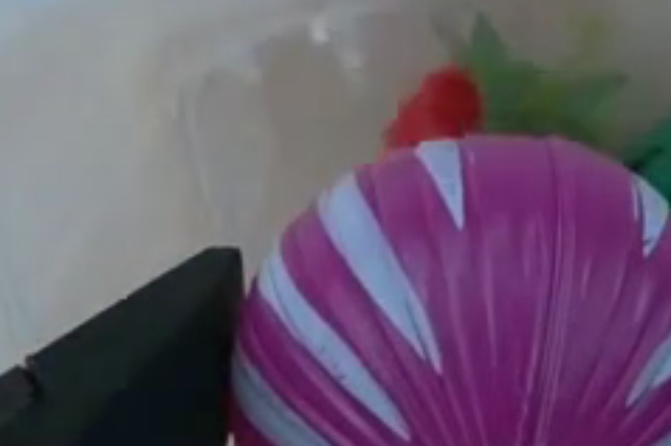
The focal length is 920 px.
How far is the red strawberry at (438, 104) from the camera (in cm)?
17.7
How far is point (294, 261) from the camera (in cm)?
9.0
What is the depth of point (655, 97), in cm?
18.2
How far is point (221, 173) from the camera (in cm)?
18.5
